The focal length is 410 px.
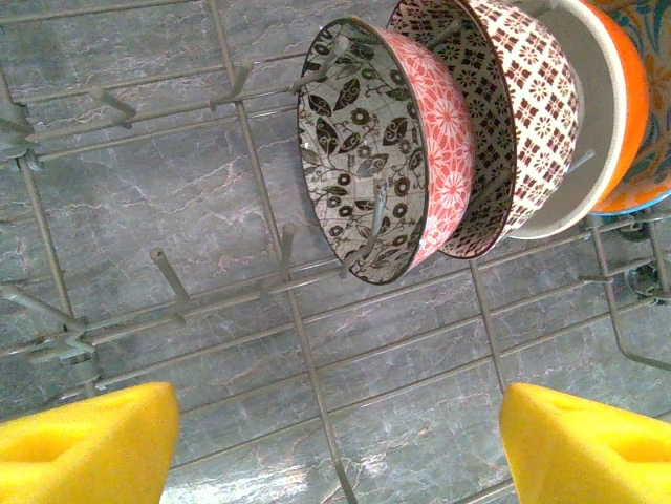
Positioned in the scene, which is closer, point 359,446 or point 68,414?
point 68,414

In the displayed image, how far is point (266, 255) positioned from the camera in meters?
0.254

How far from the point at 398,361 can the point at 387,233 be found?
93mm

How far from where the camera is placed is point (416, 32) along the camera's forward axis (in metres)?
0.196

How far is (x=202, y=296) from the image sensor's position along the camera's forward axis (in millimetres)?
245

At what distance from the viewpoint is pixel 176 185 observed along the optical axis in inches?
9.65

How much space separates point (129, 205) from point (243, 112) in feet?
0.289

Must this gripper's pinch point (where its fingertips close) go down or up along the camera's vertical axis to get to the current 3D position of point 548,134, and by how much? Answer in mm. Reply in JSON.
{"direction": "up", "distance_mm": 75}

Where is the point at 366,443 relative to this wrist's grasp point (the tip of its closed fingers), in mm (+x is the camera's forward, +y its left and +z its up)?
(169, -17, -90)

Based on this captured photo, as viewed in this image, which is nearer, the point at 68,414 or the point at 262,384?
the point at 68,414

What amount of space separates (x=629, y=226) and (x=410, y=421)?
0.649 feet

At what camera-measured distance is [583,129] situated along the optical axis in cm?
16.8

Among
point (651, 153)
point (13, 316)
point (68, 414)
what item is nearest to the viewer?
point (68, 414)

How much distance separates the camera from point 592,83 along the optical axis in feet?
0.537

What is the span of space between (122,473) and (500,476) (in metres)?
0.282

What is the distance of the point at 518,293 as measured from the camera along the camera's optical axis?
288mm

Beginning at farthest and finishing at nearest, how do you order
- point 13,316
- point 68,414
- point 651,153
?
point 13,316, point 651,153, point 68,414

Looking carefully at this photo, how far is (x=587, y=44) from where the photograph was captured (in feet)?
0.528

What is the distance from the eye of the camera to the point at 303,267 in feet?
0.843

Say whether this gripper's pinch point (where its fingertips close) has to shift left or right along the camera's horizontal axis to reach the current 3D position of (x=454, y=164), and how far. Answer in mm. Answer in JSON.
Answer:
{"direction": "right", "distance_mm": 41}

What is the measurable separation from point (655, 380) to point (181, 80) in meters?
0.397

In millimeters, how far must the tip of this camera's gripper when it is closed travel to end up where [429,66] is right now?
120

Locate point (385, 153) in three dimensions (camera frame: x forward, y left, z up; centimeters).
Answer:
(23.5, -2.6, 5.4)

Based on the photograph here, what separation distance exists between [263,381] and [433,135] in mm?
182

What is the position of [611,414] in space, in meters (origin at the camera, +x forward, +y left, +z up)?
(0.075, -0.050, -0.030)

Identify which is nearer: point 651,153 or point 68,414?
point 68,414

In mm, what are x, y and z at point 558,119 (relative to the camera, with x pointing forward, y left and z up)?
(143, -77, 46)
